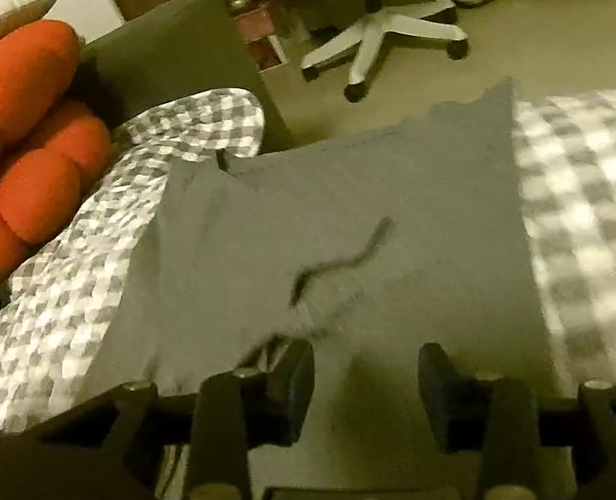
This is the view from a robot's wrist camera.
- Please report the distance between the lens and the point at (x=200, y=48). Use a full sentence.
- The camera sees the point at (x=200, y=48) at a depth of 25.1 in.
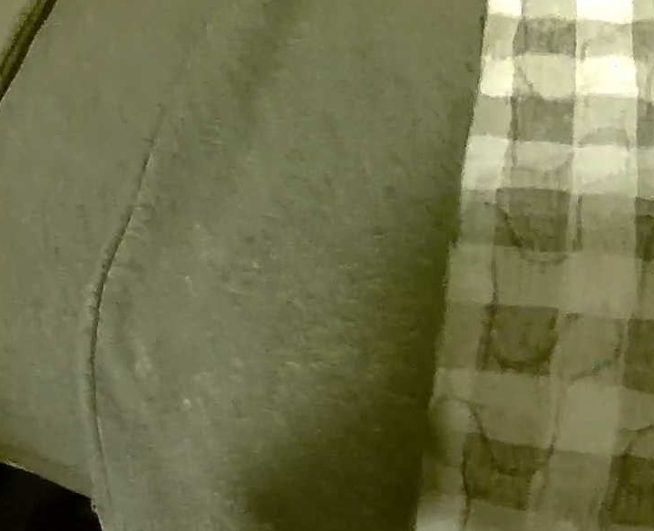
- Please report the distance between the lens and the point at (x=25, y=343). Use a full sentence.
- The camera sees the point at (x=25, y=343) at a depth of 8.1 in.
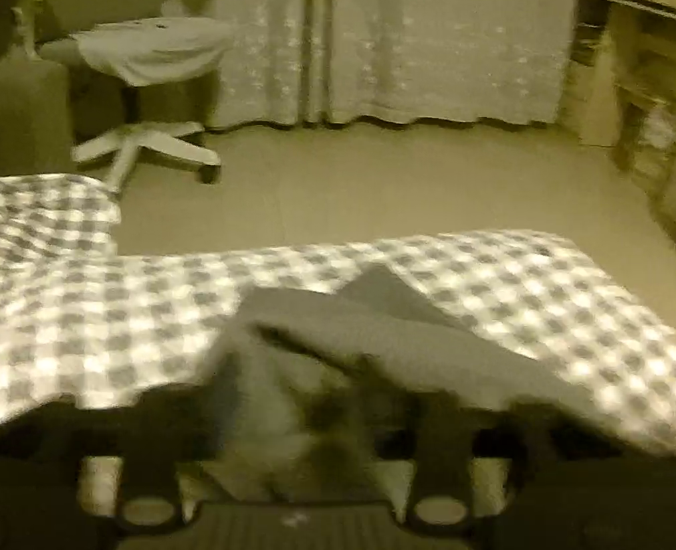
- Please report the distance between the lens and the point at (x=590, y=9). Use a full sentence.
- The camera sees the point at (x=590, y=9) at a depth of 70.7 in.
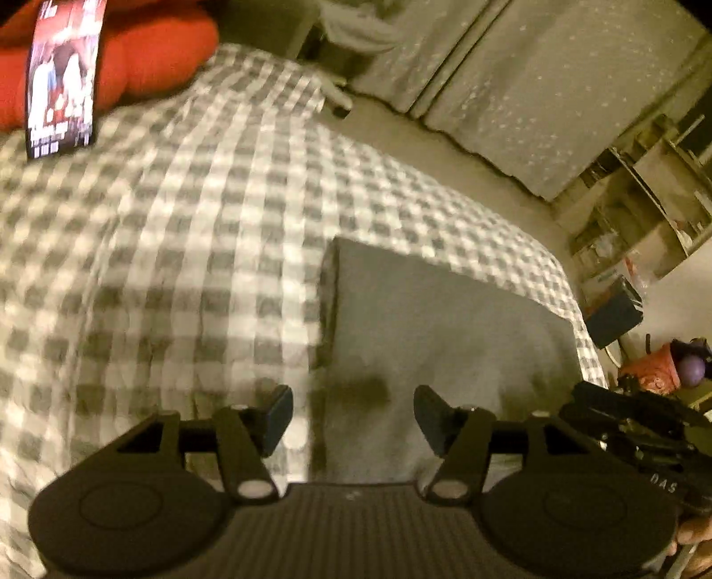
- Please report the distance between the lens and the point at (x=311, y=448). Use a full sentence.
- The camera sees the point at (x=311, y=448) at a depth of 6.1 in.
